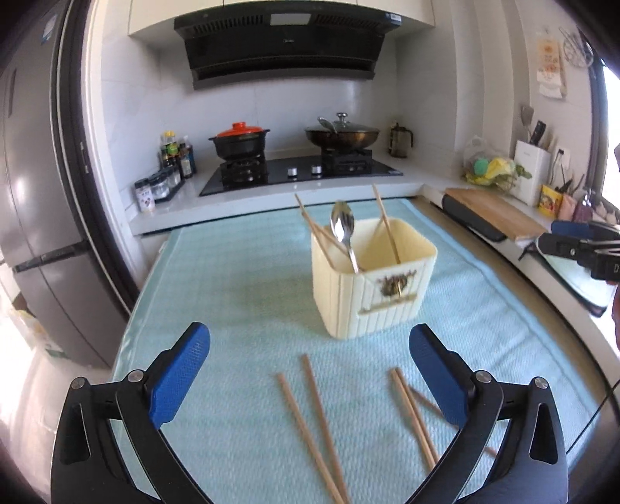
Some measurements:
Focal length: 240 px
Input: Of the two, the cream utensil holder at [374, 289] and the metal spoon at [344, 233], which is closest to the camera?
Output: cream utensil holder
Input: Of the two, the light blue mat at [240, 295] and the point at [369, 86], which is closest to the camera?
Output: light blue mat at [240, 295]
Input: Of the two, the point at [476, 266] and the point at [386, 57], which is closest to the camera?
Output: point at [476, 266]
Input: Of the two, the point at [179, 167] and the point at [269, 325], which is closest to the camera?
Output: point at [269, 325]
Input: Of the two, the point at [206, 186] and the point at [397, 118], which is closest to the camera?
Output: point at [206, 186]
